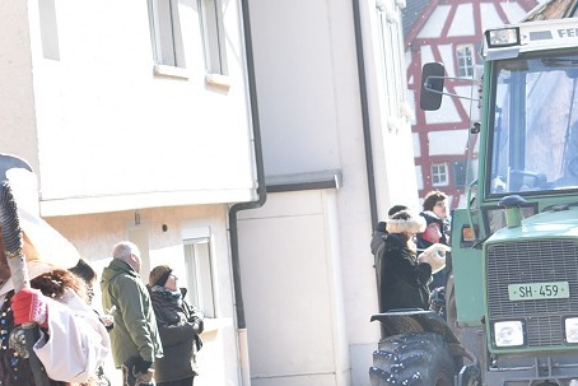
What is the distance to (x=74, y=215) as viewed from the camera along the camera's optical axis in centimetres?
1681

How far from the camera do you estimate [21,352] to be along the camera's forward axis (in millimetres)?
5689

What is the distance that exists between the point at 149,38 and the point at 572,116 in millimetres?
8041

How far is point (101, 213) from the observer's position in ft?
57.4

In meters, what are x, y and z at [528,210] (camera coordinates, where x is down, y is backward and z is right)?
(0.11, -11.31, 1.44)

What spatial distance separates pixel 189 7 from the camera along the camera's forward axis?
20272 millimetres

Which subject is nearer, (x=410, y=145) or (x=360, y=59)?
(x=360, y=59)

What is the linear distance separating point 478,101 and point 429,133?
120 ft

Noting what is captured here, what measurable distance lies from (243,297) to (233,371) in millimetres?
1565

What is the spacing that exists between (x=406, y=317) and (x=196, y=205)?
10.3 metres

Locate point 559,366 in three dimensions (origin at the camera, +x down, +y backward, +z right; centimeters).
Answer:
(93, -1014, 145)

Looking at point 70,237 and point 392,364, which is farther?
point 70,237

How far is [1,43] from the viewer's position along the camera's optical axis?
50.0 ft

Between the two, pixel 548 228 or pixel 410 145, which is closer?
pixel 548 228

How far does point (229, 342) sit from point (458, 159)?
2667cm

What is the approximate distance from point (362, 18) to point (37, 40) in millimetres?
9014

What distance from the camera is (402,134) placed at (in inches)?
1106

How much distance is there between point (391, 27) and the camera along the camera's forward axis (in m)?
28.4

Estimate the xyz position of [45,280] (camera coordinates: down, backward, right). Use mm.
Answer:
(273, -5882, -758)

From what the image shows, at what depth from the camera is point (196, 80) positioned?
20360 millimetres

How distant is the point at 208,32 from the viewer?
21.5m

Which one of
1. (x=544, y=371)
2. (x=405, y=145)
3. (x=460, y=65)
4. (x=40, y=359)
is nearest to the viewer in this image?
(x=40, y=359)

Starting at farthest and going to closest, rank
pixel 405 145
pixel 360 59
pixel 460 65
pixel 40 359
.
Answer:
pixel 460 65 > pixel 405 145 > pixel 360 59 > pixel 40 359
